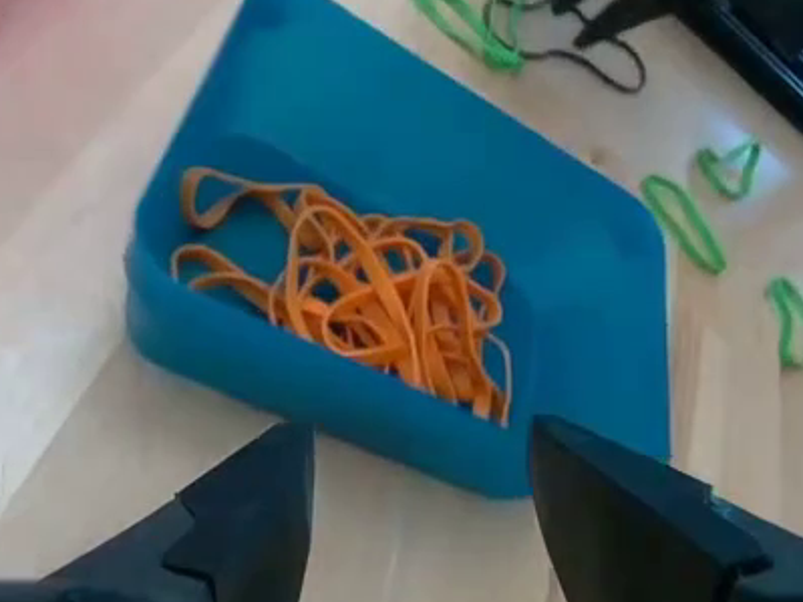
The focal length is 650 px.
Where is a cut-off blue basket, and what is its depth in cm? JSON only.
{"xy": [323, 109], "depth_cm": 25.1}
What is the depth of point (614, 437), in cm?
23.7
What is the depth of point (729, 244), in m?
0.421
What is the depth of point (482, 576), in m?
0.244
